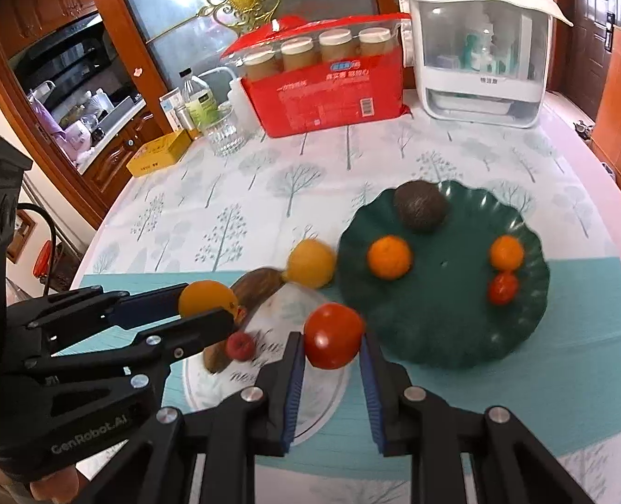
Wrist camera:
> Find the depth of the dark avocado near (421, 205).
Maybe 11.4in.
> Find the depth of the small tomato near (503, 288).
Maybe 9.0in.
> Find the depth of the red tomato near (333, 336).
Maybe 4.5in.
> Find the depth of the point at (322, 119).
Maybe 20.0in.
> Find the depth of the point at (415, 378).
Maybe 9.3in.
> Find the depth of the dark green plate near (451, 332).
Maybe 9.6in.
